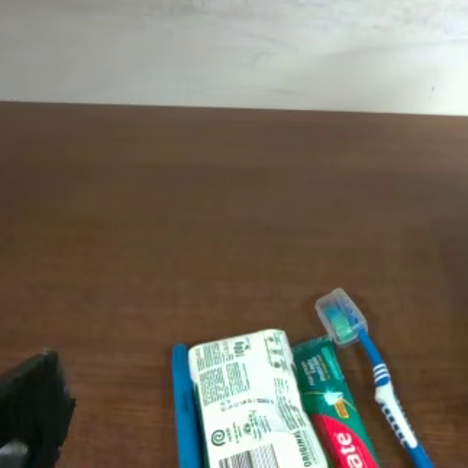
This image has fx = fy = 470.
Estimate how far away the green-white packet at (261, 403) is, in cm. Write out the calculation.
Real size ≈ 5.0 cm
Opposite edges: (200, 414), (300, 397)
Apparent size = √((300 - 200)² + (414 - 397)²) = 101 px
Depth = focal length · real size / apparent size = 470 · 5.0 / 101 = 23.3 cm
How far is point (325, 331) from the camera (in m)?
0.311
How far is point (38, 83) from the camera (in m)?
0.601
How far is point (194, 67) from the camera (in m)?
0.582
